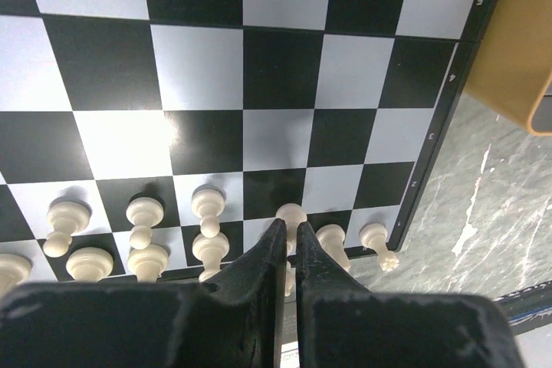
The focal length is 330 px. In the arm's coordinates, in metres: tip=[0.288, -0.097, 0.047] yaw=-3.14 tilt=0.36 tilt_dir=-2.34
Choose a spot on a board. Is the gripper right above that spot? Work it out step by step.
Board: at (275, 101)
Where the gripper would land: (282, 189)
Offset right in the picture ≈ -0.002 m
Offset up in the picture ≈ 0.048 m
Picture right, in the arm's axes = (cos(yaw), sin(yaw)) = (cos(-3.14), sin(-3.14)) = (-1.000, -0.002)
Picture up, in the arm's axes = (-sin(yaw), cos(yaw)) = (0.002, -1.000)
Move = offset right · picture right + offset up · picture up = -0.002 · (-1.000, -0.002) + 0.048 · (0.002, -1.000) = (0.002, -0.048) m
Goal = tip + move = (0.288, -0.097) + (0.002, -0.048) = (0.290, -0.145) m
Length of the move = √(0.002² + (-0.048)²) = 0.048 m
Lined up (within 0.02 m)? 0.048 ≥ 0.02, so no
